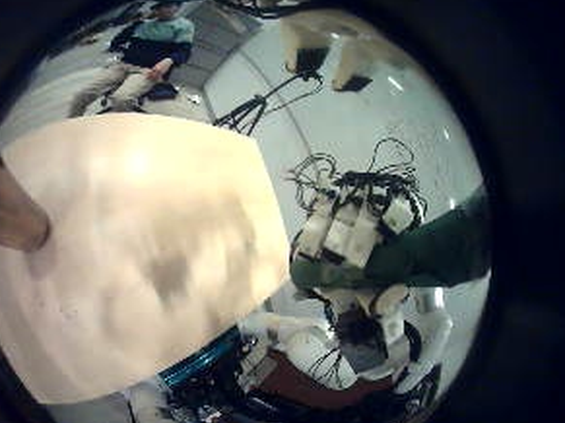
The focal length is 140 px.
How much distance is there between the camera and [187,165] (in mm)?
385

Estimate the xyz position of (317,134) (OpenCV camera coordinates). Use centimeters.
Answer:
(28.1, -55.1, 105.9)

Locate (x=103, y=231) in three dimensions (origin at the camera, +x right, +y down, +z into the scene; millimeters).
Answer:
(-347, 18, 141)

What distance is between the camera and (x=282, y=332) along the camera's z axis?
354 mm

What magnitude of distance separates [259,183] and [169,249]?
0.52 meters

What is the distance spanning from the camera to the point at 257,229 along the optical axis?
0.59 meters

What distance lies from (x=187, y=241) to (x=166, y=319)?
212 millimetres

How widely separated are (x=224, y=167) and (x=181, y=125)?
0.747ft

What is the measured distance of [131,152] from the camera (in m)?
0.23

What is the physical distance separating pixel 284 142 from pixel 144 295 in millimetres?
1302

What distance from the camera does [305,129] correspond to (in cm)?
109.0

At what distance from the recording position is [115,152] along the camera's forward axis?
19.7 centimetres

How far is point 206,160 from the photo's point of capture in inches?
18.22

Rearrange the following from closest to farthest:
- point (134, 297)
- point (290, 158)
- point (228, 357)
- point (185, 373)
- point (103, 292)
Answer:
point (103, 292) < point (134, 297) < point (185, 373) < point (228, 357) < point (290, 158)

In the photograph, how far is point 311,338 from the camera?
279 mm

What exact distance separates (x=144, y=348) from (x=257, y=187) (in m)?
0.72

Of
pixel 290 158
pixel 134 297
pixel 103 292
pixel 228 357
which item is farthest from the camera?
pixel 290 158

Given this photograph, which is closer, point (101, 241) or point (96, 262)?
point (96, 262)

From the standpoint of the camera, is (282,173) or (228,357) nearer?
(228,357)

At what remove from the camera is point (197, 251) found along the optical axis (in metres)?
0.33

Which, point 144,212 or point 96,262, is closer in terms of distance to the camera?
point 96,262

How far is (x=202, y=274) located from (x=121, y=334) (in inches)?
10.32

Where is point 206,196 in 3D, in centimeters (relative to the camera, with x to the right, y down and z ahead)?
(-23.0, -5.4, 41.8)
